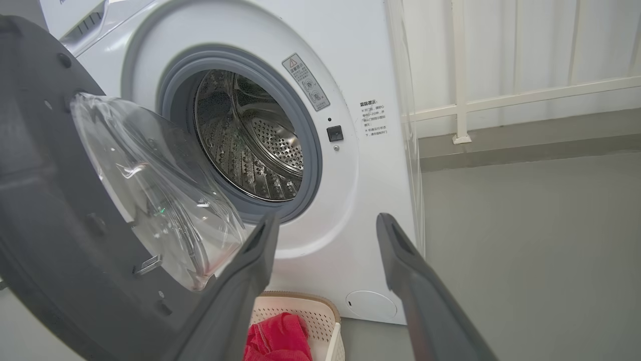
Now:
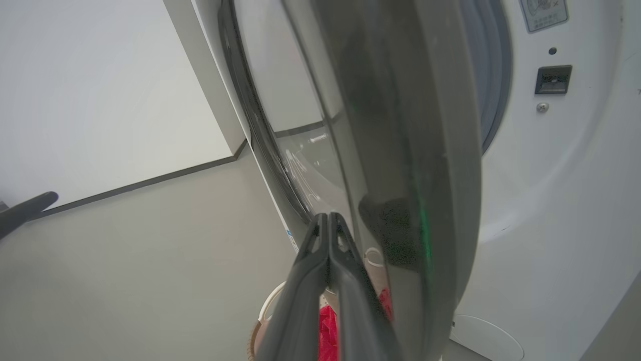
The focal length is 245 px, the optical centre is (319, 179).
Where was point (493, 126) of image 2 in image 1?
[319, 161]
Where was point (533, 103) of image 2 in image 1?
[331, 146]
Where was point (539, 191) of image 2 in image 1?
[353, 193]
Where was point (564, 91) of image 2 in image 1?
[342, 138]
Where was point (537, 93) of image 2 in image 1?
[331, 141]
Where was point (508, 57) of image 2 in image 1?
[312, 124]
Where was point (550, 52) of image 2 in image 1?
[328, 120]
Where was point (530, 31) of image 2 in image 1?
[316, 110]
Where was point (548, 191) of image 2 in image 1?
[356, 193]
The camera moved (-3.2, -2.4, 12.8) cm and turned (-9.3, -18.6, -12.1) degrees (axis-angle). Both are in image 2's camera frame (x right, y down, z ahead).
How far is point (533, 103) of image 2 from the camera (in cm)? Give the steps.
Same point in image 1: (331, 146)
Lens distortion: too large to triangulate
Depth by eye ~ 19.5 cm
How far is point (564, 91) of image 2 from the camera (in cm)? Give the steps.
Same point in image 1: (342, 138)
Lens distortion: too large to triangulate
Depth by eye ~ 17.8 cm
